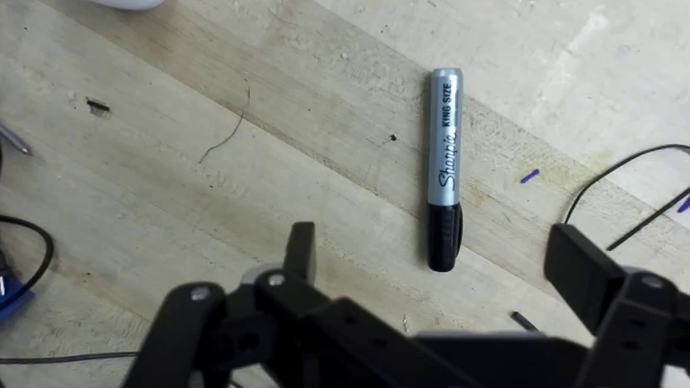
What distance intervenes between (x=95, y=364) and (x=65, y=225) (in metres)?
0.12

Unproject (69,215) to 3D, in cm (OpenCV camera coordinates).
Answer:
(-21.1, 1.6, 33.4)

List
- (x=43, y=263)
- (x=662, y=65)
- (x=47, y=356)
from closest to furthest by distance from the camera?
1. (x=662, y=65)
2. (x=43, y=263)
3. (x=47, y=356)

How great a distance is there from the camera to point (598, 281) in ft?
0.41

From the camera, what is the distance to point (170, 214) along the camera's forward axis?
328 mm

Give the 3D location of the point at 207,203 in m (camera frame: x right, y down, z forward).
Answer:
(-0.103, 0.007, 0.324)

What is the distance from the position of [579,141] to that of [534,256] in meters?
0.09

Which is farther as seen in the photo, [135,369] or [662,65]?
[662,65]

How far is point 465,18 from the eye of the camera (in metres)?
0.28

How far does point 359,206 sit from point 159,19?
0.19 meters

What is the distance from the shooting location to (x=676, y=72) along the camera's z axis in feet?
0.92

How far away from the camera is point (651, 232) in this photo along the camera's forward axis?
304mm

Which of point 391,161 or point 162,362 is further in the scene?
point 391,161

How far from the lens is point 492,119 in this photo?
0.29 m

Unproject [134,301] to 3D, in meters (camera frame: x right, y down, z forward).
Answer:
(-0.169, 0.086, 0.348)

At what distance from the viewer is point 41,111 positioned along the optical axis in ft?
1.04

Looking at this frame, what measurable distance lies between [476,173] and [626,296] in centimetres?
20.4

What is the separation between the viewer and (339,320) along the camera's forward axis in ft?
0.30

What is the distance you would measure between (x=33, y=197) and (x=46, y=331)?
4.54 inches

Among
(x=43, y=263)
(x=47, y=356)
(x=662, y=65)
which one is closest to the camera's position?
(x=662, y=65)

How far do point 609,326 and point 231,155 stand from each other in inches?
10.57

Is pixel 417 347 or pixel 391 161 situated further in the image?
pixel 391 161

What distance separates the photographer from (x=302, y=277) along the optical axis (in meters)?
0.12
